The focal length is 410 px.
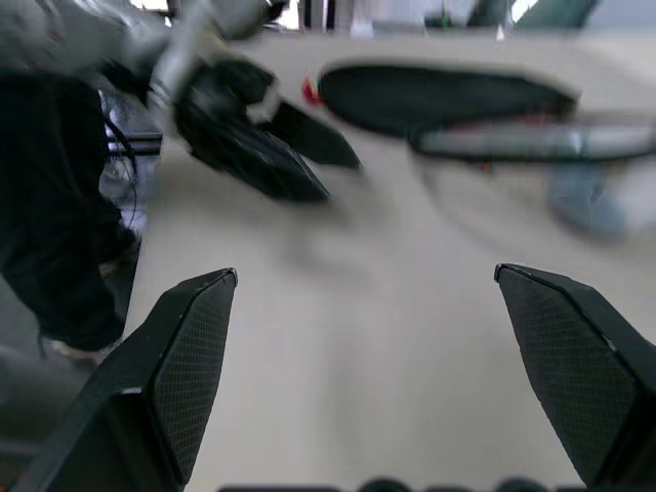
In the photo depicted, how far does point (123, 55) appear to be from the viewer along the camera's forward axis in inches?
10.07

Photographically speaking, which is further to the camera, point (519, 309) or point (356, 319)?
point (356, 319)

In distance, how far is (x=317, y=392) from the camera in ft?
0.653

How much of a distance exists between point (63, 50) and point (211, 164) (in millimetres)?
121

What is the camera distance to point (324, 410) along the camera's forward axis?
0.632 ft

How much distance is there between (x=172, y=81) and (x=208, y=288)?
0.620 feet

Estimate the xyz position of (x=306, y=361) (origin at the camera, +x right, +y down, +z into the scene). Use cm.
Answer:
(-0.8, 6.1, 21.1)

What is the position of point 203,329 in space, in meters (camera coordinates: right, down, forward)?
(-0.024, 0.017, 0.080)

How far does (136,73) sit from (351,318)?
0.205 meters

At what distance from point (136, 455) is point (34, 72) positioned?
0.965ft

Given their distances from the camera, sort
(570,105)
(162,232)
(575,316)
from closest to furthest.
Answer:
1. (575,316)
2. (162,232)
3. (570,105)

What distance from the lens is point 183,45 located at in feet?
0.764

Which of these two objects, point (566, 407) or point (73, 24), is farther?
point (73, 24)

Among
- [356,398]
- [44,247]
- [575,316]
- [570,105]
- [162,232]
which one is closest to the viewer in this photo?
[575,316]

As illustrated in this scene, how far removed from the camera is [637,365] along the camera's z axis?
60 mm

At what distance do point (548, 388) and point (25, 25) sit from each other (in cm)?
31.6

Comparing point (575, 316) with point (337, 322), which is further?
point (337, 322)

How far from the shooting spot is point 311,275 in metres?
0.254

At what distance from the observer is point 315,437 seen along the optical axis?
18.3 centimetres

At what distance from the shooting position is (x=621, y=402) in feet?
0.198

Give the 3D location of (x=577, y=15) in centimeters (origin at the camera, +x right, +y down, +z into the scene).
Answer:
(53.8, -48.4, 83.9)

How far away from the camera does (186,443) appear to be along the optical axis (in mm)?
69

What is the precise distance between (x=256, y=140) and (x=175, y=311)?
166 millimetres
